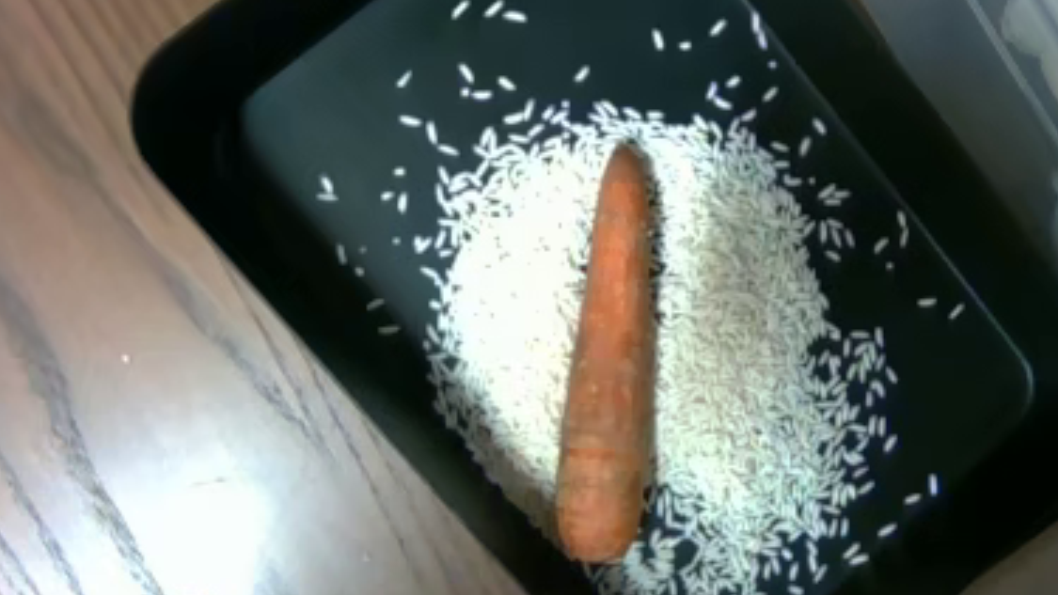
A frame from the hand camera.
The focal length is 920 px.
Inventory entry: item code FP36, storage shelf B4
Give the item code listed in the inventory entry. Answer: FP36
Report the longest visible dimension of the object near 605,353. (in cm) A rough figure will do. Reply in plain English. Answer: Probably 13 cm.
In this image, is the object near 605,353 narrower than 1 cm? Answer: No
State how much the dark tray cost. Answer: The photo can't show what the tray cost.
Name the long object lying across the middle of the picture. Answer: A carrot
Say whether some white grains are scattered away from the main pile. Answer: Yes, some white grains are scattered away from the pile.
